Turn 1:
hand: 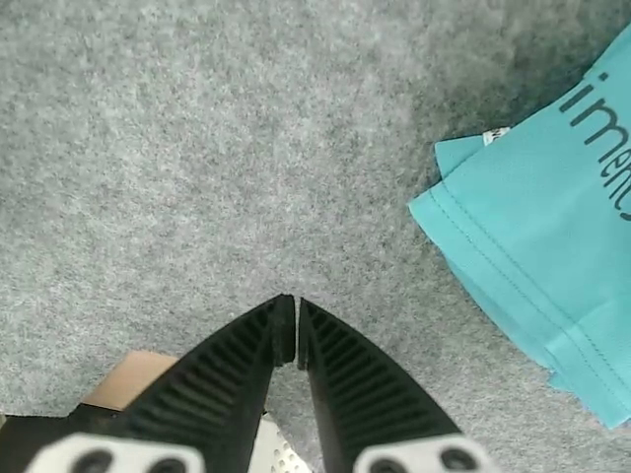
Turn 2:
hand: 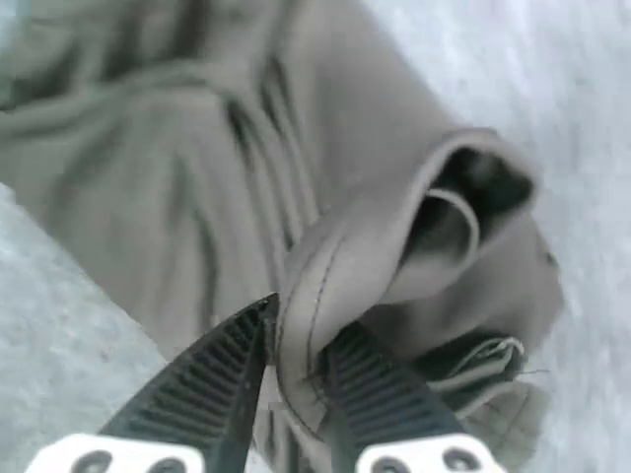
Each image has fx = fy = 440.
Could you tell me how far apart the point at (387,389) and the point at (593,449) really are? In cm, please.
17.5
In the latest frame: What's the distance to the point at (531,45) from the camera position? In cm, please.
15.4
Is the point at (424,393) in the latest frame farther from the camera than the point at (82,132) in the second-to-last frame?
Nope
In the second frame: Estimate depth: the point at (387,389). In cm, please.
9.3
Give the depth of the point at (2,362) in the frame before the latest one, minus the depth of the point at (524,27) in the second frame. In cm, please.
8.7
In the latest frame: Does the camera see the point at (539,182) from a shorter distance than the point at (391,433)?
Nope
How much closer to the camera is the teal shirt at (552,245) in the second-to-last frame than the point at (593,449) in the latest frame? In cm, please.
3.2
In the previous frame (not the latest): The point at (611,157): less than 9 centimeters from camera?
Nope
